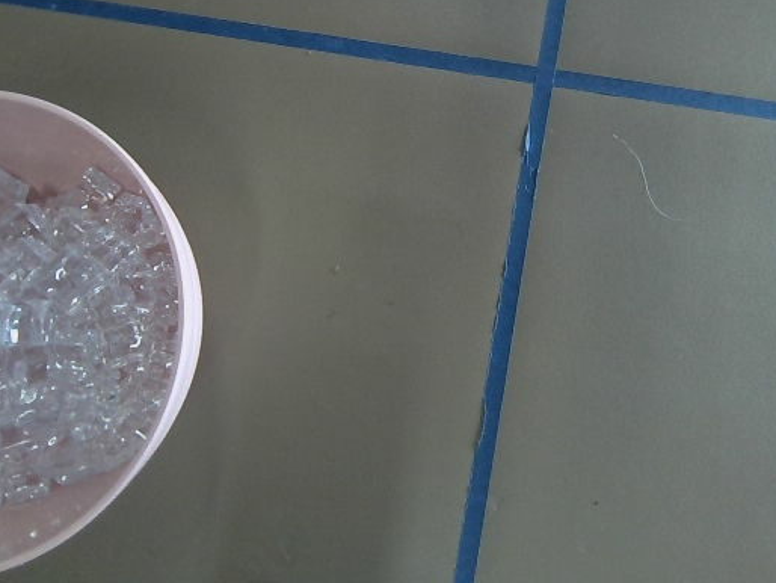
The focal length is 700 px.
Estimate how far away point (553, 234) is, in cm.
38.0
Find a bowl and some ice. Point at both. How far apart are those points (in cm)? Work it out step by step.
Bowl: pixel (20, 133), depth ≈ 32.9 cm
Ice: pixel (64, 317), depth ≈ 33.7 cm
Offset across the image ≈ 9.0 cm
Depth offset = 33.7 − 32.9 = 0.8 cm
Straight-line distance = √(offset across the image² + depth offset²) = √(9.0² + 0.8²) = 9.0 cm
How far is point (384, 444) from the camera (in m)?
0.368
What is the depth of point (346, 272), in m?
0.381
